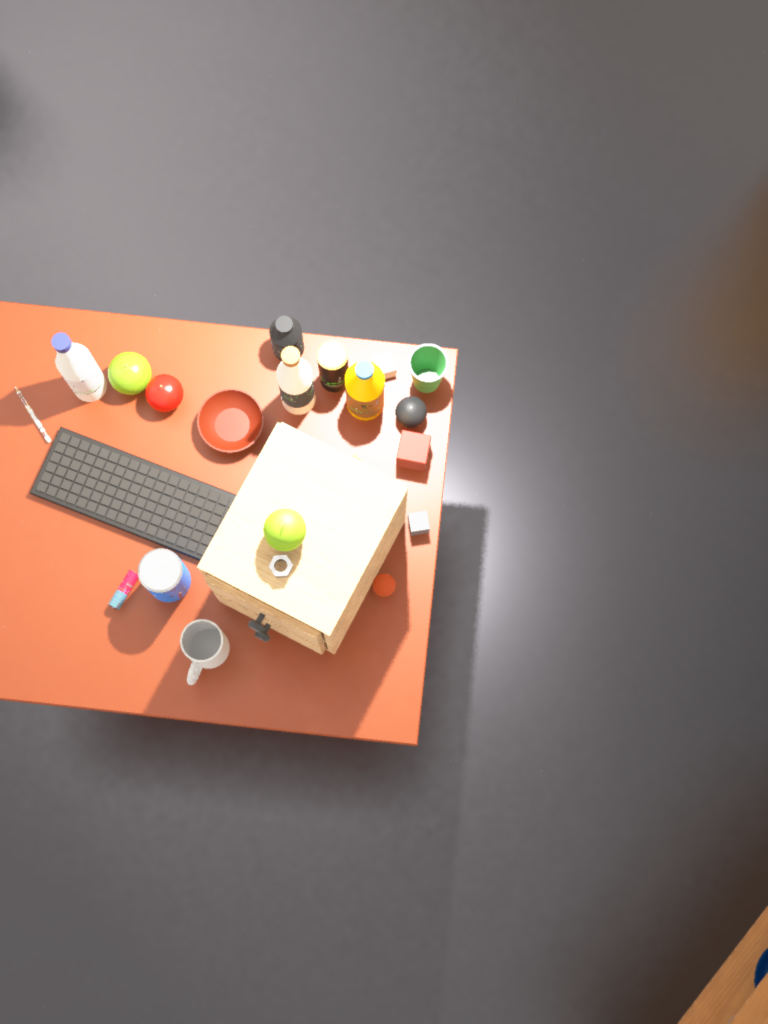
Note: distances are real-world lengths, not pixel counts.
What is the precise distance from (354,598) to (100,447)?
1.823 ft

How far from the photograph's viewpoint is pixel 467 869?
3.01m

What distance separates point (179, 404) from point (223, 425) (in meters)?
0.09

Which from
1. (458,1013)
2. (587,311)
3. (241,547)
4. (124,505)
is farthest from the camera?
(587,311)

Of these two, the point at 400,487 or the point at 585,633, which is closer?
the point at 400,487

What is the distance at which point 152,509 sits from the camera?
2.35 m

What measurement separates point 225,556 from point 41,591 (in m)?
0.42

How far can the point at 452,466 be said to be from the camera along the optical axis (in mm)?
3215

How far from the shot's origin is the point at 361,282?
3.32 m

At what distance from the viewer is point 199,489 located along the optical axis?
2363 millimetres

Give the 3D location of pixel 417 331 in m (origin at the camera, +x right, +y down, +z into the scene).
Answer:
(0.081, -0.438, 3.290)

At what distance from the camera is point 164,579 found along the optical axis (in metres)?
2.23

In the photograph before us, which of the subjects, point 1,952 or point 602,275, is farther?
point 602,275

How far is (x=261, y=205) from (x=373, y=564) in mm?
1466

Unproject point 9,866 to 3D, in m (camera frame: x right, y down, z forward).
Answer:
(-0.831, 0.787, 3.007)

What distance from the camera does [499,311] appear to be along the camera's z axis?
10.833 feet

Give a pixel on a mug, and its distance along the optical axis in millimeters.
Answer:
(203,647), 2312 millimeters

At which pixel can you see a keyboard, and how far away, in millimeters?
[132, 494], 2358 millimeters

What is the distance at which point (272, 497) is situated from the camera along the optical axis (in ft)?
6.98
